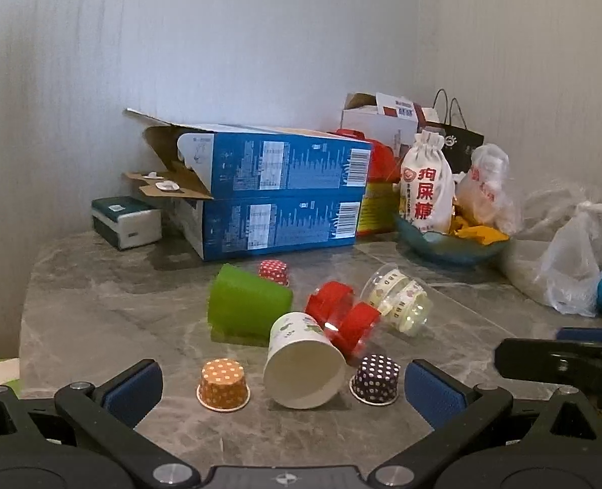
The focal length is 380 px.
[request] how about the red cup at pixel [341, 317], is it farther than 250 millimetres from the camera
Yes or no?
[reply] Yes.
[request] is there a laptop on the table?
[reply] no, there isn't
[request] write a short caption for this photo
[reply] a gripper reaches toward assorted cups on a marbled table, with boxes and bags behind them.
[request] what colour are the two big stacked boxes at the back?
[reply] mostly blue
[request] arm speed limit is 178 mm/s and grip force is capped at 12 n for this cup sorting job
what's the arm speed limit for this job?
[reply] the arm speed limit is 178 mm/s.
